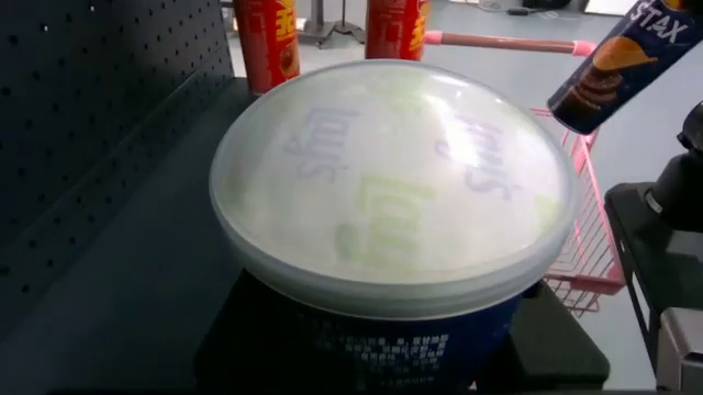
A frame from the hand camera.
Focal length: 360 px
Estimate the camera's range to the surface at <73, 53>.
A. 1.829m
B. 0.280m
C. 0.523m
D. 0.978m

B

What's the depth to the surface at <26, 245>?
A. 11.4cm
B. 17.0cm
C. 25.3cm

C

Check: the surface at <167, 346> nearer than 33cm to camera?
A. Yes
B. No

A

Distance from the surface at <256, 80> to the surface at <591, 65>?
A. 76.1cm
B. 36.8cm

B

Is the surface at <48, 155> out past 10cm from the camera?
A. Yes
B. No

A

